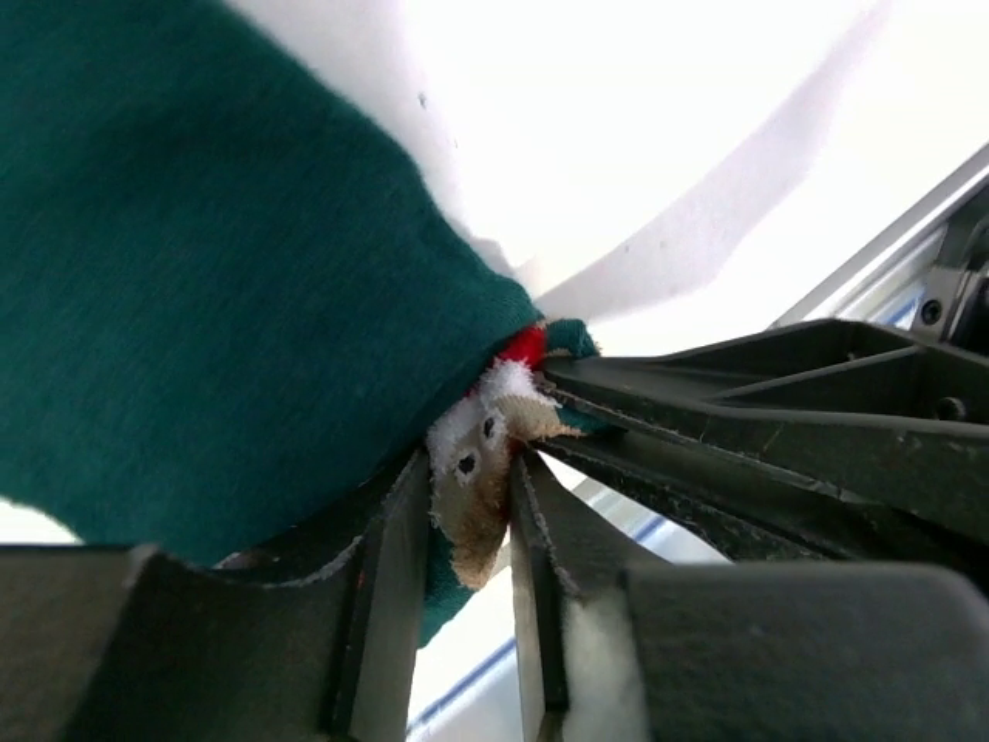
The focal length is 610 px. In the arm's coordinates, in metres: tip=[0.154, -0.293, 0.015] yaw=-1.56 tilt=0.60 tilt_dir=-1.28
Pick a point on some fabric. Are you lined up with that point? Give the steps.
Fabric: pixel (244, 308)
Going straight down, the gripper lands at: (449, 423)
Offset right in the image ≈ -0.040 m
Offset up in the image ≈ 0.054 m
Image right, in the arm's axes = (cos(yaw), sin(yaw)) = (cos(-1.56), sin(-1.56)) = (0.011, -1.000)
Image up, in the arm's axes = (-sin(yaw), cos(yaw)) = (1.000, 0.011)
Move = offset right · image right + offset up · image up = -0.040 · (0.011, -1.000) + 0.054 · (1.000, 0.011) = (0.054, 0.041) m
Target = tip + move = (0.154, -0.293) + (0.054, 0.041) = (0.208, -0.252) m
Distance to move = √(0.054² + 0.041²) = 0.068 m
Lined up (within 0.02 m)? 0.068 ≥ 0.02, so no
